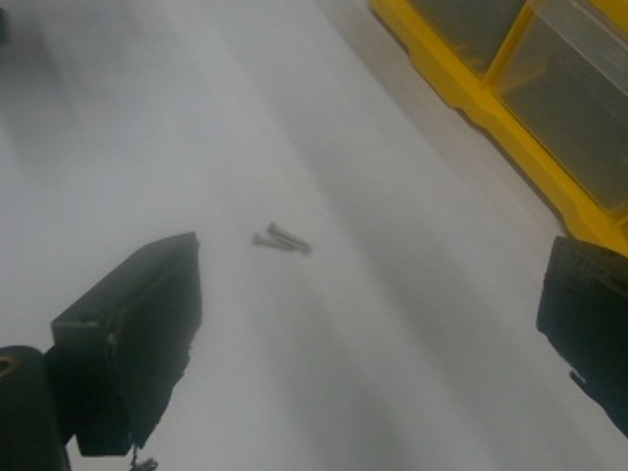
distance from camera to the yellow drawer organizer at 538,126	25.9 cm
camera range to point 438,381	22.1 cm
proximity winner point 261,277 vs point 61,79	point 261,277
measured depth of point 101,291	7.0 cm
